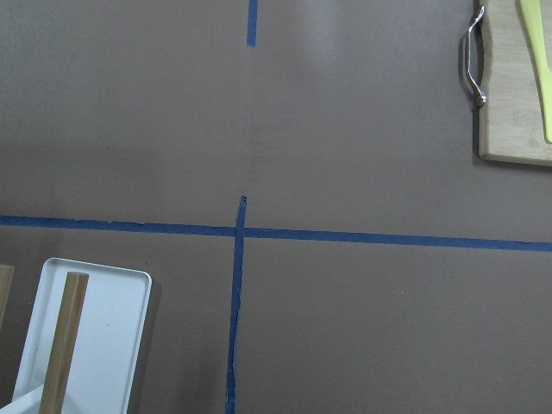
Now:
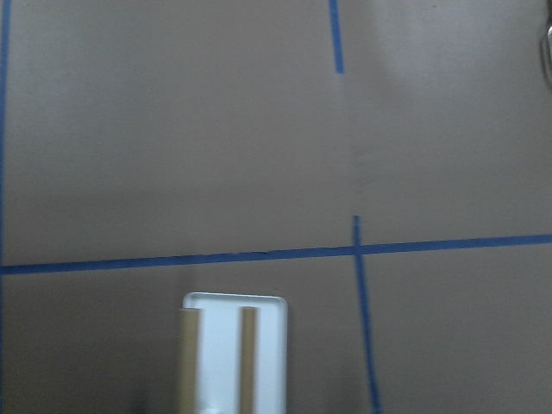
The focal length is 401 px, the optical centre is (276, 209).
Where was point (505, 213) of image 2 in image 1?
[399, 212]
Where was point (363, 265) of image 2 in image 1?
[243, 248]
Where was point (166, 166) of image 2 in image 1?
[48, 119]
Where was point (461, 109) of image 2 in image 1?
[370, 99]
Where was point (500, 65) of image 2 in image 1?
[417, 60]
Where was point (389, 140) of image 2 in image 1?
[290, 121]
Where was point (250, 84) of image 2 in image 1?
[153, 45]
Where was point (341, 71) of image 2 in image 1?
[253, 43]
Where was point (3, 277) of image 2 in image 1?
out of view
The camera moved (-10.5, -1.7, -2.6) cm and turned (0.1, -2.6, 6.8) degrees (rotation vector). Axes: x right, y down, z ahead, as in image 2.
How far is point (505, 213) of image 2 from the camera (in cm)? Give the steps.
Same point in image 1: (399, 212)
Lens distortion: small
Without the rotation = (399, 212) rotated by (-0.1, 2.6, -6.8) degrees = (419, 197)
Shift in x = 419 − 505 = -86 px
Pixels from centre = 419 − 276 = 143 px
Depth = (focal length × move right − pixels from centre × move ahead) / shift = (401 × (-10.5) − 143 × (-2.6)) / (-86) = (-4210.5 − (-371.8)) / (-86) = -3838.7 / (-86) = 44.6 cm
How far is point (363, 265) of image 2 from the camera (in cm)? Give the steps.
Same point in image 1: (243, 248)
Lens distortion: small
Without the rotation = (243, 248) rotated by (-0.1, 2.6, -6.8) degrees = (266, 251)
Shift in x = 266 − 363 = -97 px
Pixels from centre = 266 − 276 = -10 px
Depth = (focal length × move right − pixels from centre × move ahead) / shift = (401 × (-10.5) − (-10) × (-2.6)) / (-97) = (-4210.5 − 26) / (-97) = -4236.5 / (-97) = 43.7 cm
